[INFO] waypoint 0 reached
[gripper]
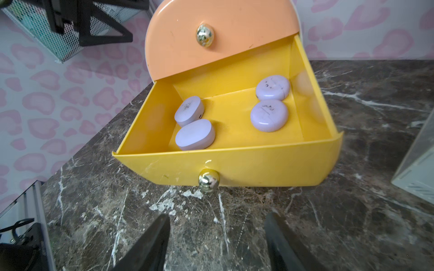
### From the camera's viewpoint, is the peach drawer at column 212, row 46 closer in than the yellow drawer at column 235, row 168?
no

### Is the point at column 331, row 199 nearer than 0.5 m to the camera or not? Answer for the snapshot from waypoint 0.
yes

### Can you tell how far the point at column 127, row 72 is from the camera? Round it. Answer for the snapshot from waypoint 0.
Looks like 0.67 m.

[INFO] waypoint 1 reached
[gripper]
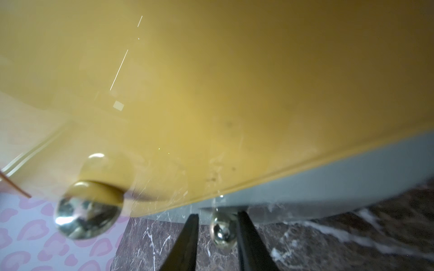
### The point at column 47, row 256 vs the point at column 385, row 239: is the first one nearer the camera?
no

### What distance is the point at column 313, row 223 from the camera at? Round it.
The camera is 0.11 m from the point at column 313, row 223.

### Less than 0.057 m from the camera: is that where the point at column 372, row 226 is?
no

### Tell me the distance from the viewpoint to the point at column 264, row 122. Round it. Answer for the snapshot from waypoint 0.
That's 0.20 m.

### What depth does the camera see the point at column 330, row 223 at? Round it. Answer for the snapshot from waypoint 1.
0.11 m, roughly.

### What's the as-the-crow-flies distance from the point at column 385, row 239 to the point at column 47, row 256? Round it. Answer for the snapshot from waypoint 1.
The distance is about 0.80 m.

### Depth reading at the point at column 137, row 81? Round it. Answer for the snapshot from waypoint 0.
Estimated at 0.71 m.

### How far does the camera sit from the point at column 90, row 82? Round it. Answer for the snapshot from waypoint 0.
It's about 0.58 m away.

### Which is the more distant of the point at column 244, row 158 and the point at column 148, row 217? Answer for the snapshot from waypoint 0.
Looks like the point at column 148, row 217.

